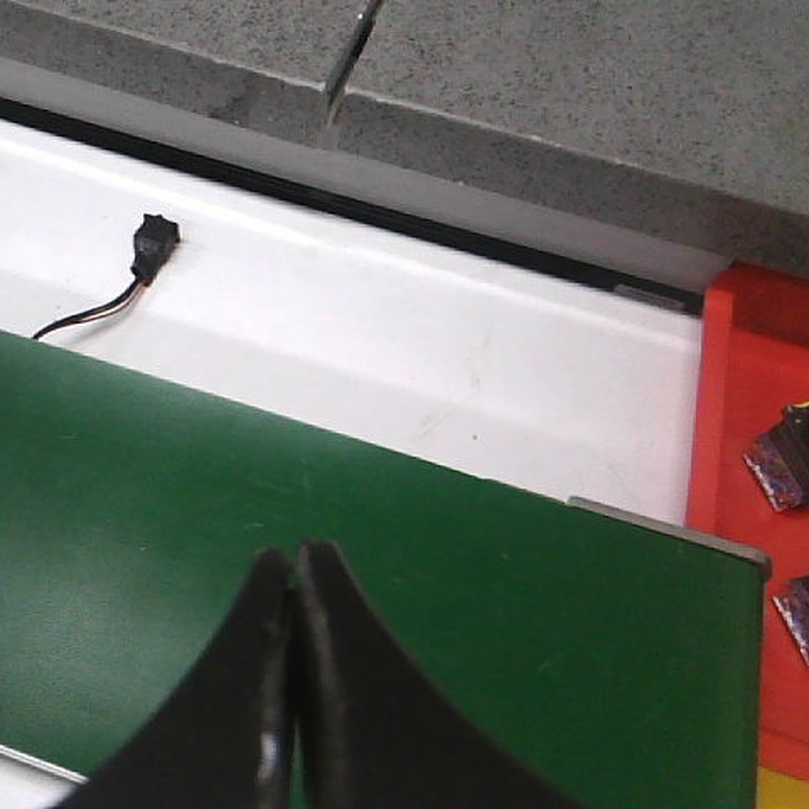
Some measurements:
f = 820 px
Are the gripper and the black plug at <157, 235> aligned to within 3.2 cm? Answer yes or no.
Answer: No
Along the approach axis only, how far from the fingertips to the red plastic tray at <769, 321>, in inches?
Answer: I'd say 12.5 in.
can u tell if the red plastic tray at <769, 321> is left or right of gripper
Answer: It's right for the red plastic tray at <769, 321>.
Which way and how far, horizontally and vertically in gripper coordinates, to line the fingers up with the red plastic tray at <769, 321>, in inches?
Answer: Go 9.8 in right and 1.9 in down.
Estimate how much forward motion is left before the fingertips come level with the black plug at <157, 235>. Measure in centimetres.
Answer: 35.3 cm from the fingertips.
